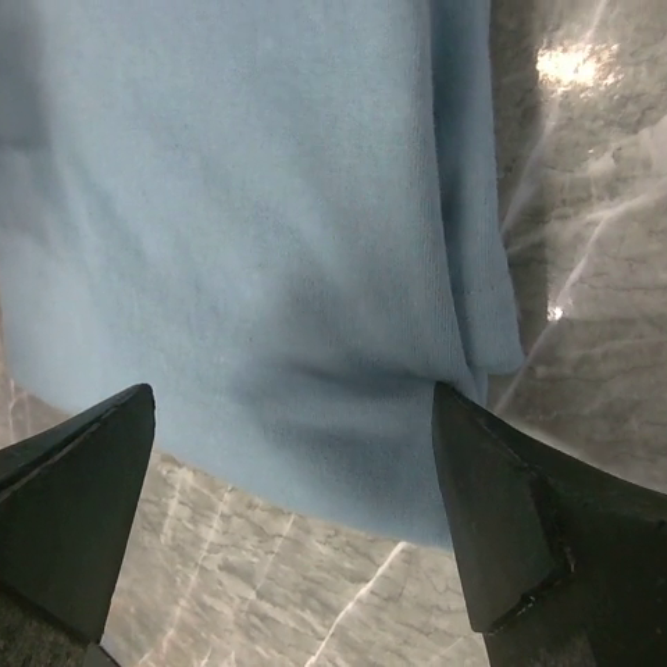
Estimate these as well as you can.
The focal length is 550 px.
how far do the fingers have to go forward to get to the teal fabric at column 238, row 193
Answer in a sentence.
It's 5.0cm.
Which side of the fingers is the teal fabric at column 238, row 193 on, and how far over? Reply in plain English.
1.6cm to the left to line up with the teal fabric at column 238, row 193.
